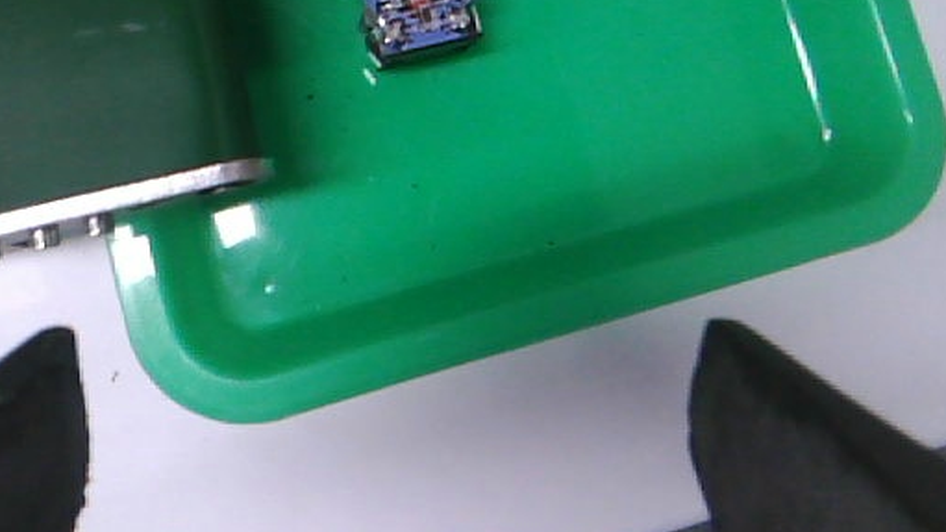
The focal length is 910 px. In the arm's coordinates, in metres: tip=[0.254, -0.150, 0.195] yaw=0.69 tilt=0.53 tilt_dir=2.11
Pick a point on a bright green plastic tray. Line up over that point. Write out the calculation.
Bright green plastic tray: at (695, 101)
Spot straight below the gripper: (365, 340)
Error right in the picture ≈ 0.118 m
Error up in the picture ≈ 0.078 m
Picture right, in the arm's axes = (cos(yaw), sin(yaw)) = (cos(0.69), sin(0.69)) = (0.771, 0.637)
Picture up, in the arm's axes = (-sin(yaw), cos(yaw)) = (-0.637, 0.771)
Move = error right · picture right + error up · picture up = 0.118 · (0.771, 0.637) + 0.078 · (-0.637, 0.771) = (0.041, 0.135) m
Goal = tip + move = (0.254, -0.150) + (0.041, 0.135) = (0.295, -0.015) m
Distance to move = √(0.041² + 0.135²) = 0.141 m
Lined up before moving (within 0.02 m)? 0.141 ≥ 0.02, so no
